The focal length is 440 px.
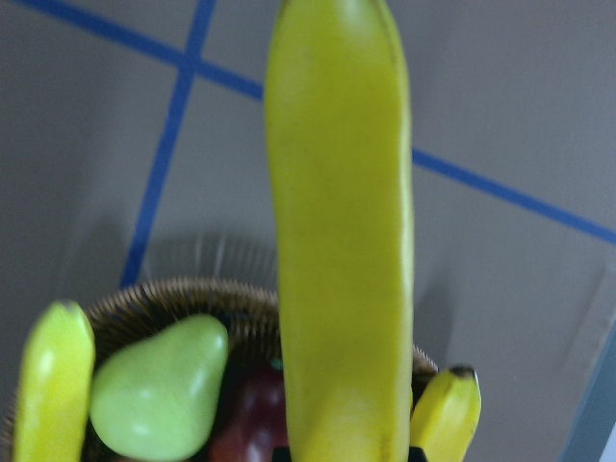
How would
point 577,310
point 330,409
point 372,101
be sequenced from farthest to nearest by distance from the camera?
point 577,310, point 330,409, point 372,101

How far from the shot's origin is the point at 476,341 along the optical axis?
0.37 meters

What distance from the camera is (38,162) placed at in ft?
0.93

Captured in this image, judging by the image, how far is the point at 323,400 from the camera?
132mm

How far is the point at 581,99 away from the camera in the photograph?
1.153 ft

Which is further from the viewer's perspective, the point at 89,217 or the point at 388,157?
the point at 89,217

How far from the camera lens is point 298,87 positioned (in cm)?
11.3

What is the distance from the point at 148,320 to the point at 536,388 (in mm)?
335

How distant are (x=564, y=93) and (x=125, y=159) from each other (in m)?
0.33

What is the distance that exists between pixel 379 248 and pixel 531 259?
0.30 m

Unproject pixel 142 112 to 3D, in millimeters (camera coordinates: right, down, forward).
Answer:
(-108, -77, 289)

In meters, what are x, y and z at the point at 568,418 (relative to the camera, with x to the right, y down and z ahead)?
(0.240, 0.174, 0.408)

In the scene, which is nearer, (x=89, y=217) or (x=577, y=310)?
(x=89, y=217)

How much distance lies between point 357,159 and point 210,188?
210mm

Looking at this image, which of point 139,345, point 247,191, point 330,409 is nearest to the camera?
point 330,409

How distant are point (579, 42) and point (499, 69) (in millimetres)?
72

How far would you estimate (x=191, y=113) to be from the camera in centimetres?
29.5

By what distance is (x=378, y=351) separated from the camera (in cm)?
12.6

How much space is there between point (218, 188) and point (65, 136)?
10.1cm

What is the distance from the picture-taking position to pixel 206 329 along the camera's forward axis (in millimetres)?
284

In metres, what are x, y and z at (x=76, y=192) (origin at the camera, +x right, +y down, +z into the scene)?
(-0.151, -0.024, 0.290)

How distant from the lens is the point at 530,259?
0.37m

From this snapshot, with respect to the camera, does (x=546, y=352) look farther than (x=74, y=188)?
Yes
